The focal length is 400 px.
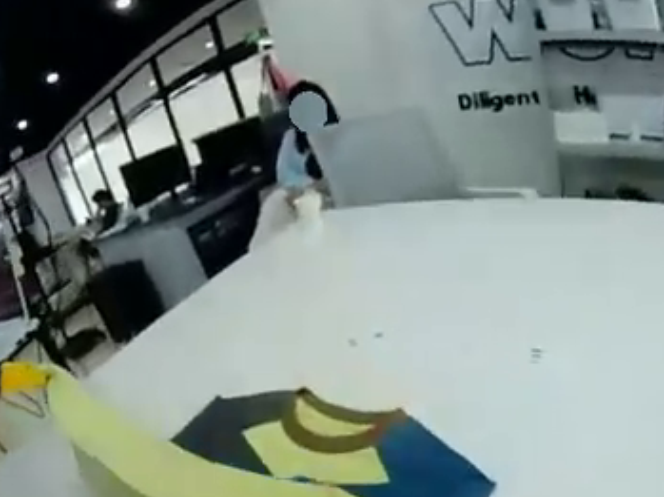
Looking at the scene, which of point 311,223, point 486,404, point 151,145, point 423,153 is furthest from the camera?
point 151,145

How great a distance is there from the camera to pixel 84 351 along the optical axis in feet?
8.973

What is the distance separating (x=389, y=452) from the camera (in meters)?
0.316

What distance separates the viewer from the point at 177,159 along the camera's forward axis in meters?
2.991

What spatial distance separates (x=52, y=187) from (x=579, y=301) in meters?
6.967

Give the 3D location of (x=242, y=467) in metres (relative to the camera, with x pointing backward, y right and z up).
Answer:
(-0.340, -0.088, -0.208)

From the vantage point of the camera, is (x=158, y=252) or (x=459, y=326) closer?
(x=459, y=326)

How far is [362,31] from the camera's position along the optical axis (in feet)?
7.548

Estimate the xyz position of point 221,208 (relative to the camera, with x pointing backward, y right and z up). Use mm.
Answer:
(-2338, -650, 253)

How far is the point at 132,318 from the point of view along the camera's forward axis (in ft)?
8.110

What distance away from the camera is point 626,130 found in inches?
62.78

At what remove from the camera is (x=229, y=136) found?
3.598 m

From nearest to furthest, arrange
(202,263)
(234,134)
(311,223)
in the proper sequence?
(311,223) < (202,263) < (234,134)

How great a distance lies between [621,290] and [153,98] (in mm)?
4863

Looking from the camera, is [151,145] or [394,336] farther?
[151,145]

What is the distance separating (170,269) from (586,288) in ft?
7.566

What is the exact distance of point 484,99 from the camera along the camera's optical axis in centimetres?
227.1

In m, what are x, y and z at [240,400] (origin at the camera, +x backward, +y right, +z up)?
(-0.442, -0.109, -0.177)

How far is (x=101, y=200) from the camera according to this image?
4371 millimetres

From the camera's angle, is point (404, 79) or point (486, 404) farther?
point (404, 79)

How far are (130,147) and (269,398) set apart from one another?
5193 millimetres

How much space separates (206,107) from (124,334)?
8.181ft

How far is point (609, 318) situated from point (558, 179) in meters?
2.146
